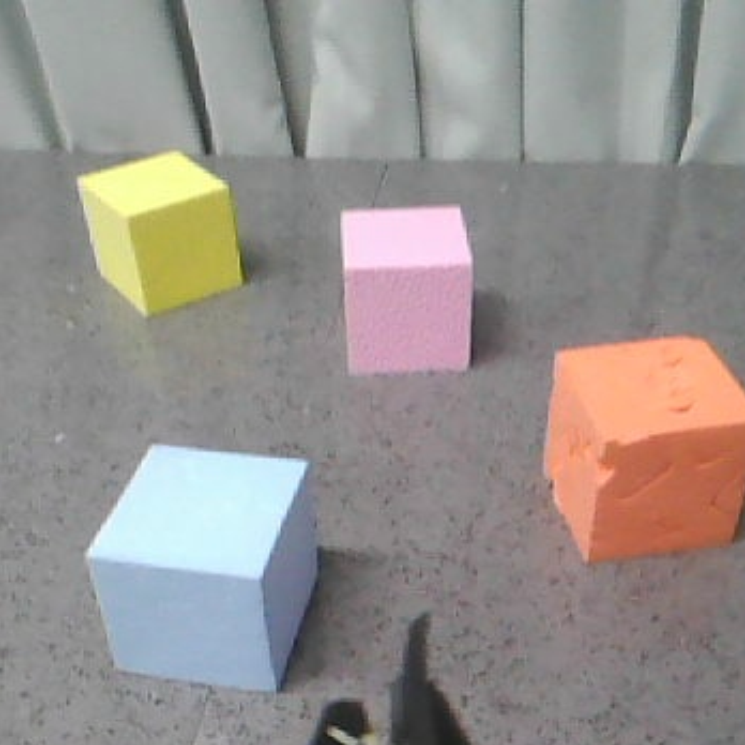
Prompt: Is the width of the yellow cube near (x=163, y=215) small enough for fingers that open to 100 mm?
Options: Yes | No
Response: Yes

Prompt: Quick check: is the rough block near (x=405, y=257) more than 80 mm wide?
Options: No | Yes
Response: No

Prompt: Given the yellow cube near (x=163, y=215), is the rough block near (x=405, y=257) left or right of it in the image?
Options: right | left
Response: right

